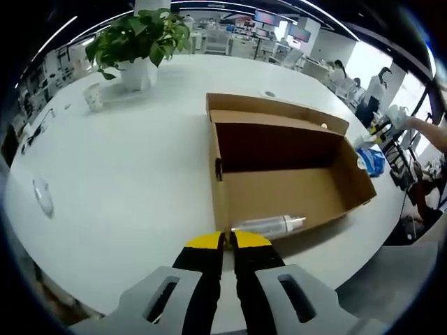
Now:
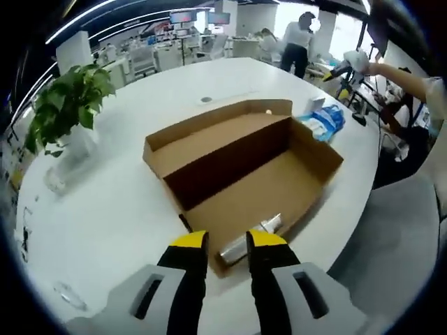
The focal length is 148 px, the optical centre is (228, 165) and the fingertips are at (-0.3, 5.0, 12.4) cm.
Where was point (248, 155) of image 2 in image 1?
[295, 152]
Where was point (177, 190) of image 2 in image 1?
[221, 145]
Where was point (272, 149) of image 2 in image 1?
[317, 159]
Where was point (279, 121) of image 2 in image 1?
[333, 134]
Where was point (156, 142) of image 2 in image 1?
[214, 102]
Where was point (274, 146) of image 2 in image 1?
[319, 157]
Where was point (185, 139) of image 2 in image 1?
[242, 112]
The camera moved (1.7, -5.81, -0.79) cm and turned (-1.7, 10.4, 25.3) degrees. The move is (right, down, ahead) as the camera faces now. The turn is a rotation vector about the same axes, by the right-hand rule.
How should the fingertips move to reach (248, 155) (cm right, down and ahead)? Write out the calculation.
Same point in image 1: (295, 152)
Lens distortion: too large to triangulate
Depth ≈ 29.1 cm
Right of the camera = (x - centre x) × depth / focal length = (248 - 228) × 29.1 / 148 = 3.9 cm
Down from the camera = (y - centre y) × depth / focal length = (155 - 165) × 29.1 / 148 = -2.0 cm
From the fingertips = (right, down, depth) - fingertips = (3.9, -2.0, 29.1) - (-0.3, 5.0, 12.4) = (4.2, -7.0, 16.7) cm
Between the fingers? no
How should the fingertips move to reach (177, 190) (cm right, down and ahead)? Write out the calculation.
Same point in image 1: (221, 145)
Lens distortion: small
Without the rotation = (221, 145) rotated by (1.7, -10.4, -25.3) degrees = (185, 151)
Shift in y = 151 - 190 = -39 px
Pixels from centre = 151 - 165 = -14 px
Depth = (focal length × move down - pixels from centre × move ahead) / shift = (148 × (-5.81) - (-14) × (-0.79)) / (-39) = (-859.88 - 11.06) / (-39) = -870.94 / (-39) = 22.3 cm
Right of the camera ≈ -8.3 cm
Down from the camera ≈ 3.9 cm
From the fingertips = (right, down, depth) - fingertips = (-8.3, 3.9, 22.3) - (-0.3, 5.0, 12.4) = (-8.0, -1.1, 9.9) cm
Between the fingers? no
